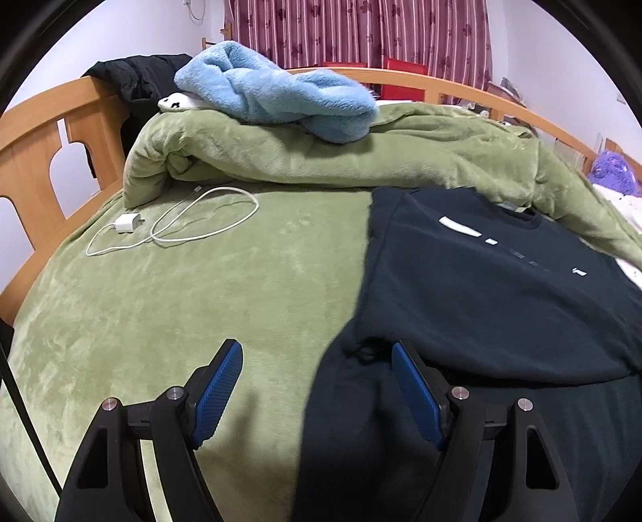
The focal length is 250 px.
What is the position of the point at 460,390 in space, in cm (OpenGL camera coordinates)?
(5.2, -4.0, -7.2)

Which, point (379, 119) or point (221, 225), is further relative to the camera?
point (379, 119)

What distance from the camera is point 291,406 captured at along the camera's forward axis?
0.152 meters

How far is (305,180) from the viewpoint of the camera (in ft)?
1.261

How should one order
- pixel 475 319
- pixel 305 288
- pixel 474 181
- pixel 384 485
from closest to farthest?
pixel 384 485, pixel 475 319, pixel 305 288, pixel 474 181

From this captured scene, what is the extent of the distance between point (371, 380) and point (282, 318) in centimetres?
9.4

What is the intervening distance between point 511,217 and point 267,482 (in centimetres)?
46.9

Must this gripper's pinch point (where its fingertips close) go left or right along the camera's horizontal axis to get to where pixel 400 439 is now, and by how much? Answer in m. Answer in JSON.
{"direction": "right", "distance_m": 0.052}

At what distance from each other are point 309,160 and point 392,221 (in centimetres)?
19.3

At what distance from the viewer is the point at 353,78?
2.012ft

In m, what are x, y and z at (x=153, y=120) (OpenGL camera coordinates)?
(-0.338, 0.329, -0.346)

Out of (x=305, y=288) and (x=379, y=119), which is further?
(x=379, y=119)

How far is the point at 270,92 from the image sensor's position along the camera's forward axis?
0.306m

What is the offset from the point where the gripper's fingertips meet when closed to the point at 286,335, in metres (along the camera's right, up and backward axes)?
(-0.025, -0.011, -0.066)

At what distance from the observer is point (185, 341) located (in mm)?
190

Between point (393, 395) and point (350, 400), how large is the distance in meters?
0.031

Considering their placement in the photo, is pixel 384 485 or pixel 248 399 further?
pixel 248 399

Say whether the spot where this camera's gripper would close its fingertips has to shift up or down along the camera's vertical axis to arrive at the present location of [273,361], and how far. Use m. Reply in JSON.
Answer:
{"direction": "down", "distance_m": 0.027}

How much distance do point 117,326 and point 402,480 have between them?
11.40 inches

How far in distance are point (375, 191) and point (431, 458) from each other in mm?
318

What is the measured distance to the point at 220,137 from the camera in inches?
13.33

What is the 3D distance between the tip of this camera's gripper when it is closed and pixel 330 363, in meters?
0.036

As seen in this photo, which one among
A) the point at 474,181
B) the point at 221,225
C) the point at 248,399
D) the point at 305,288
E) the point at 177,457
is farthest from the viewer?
the point at 474,181

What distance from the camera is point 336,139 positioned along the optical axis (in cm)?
39.0

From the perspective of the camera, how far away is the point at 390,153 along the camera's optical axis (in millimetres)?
377

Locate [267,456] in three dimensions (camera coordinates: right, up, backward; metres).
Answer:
(-0.032, -0.113, -0.125)

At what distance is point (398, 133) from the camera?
1.410 feet
